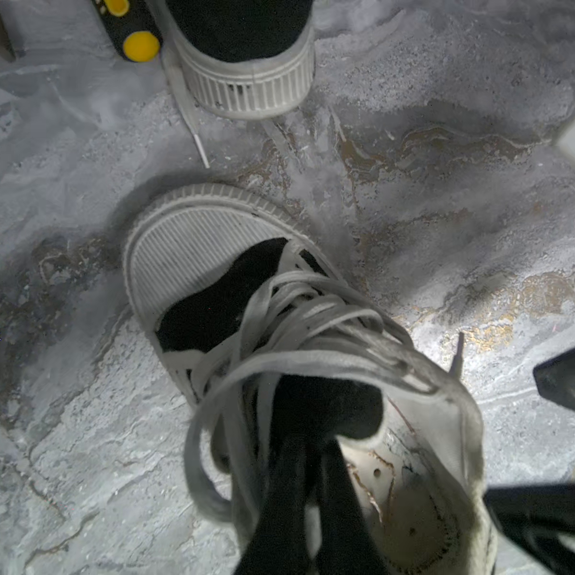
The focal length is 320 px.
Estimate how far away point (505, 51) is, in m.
0.208
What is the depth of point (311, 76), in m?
0.180
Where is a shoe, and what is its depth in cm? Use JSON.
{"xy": [243, 42], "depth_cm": 14.1}
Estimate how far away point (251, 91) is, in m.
0.158
